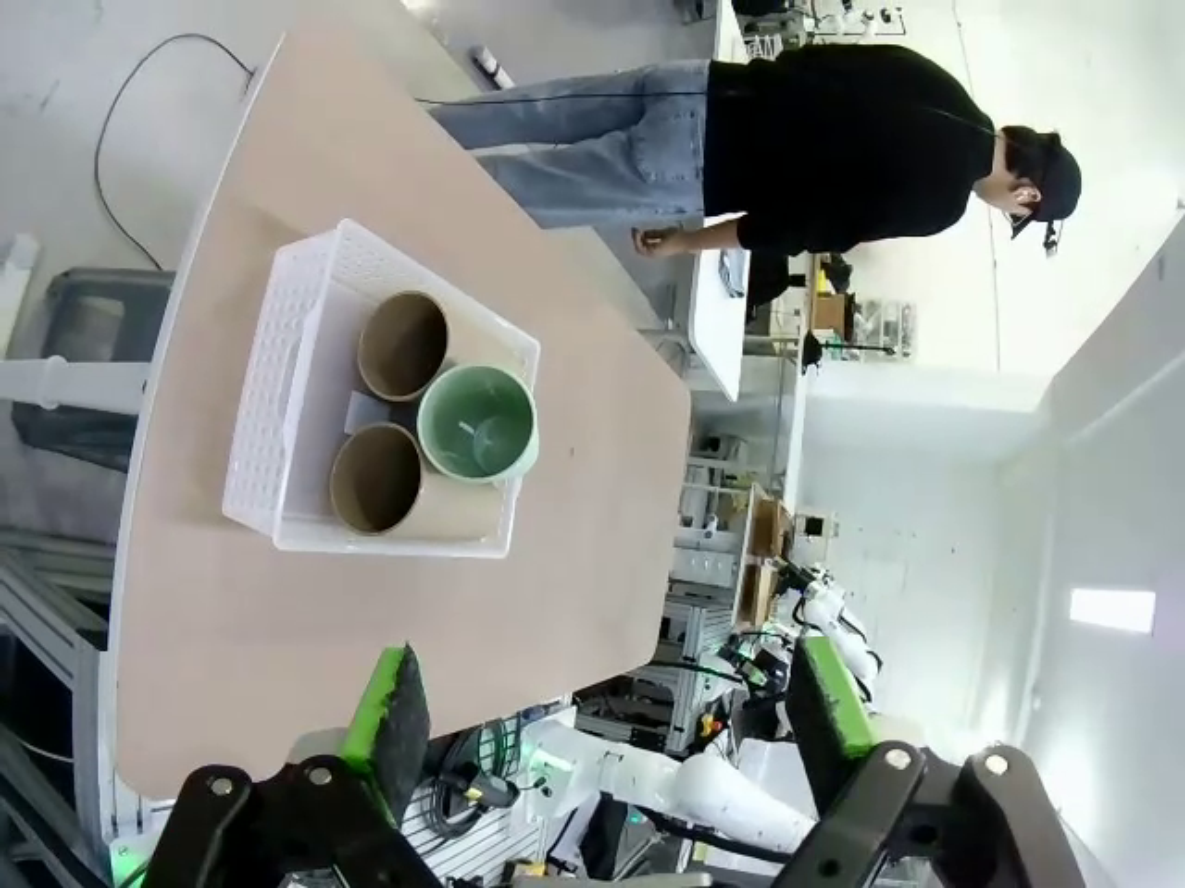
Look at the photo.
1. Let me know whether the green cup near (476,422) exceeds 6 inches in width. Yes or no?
no
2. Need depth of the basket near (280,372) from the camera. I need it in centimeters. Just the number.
41.0
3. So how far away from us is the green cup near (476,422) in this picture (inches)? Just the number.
20.5
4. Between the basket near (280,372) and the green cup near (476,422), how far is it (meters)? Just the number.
0.163
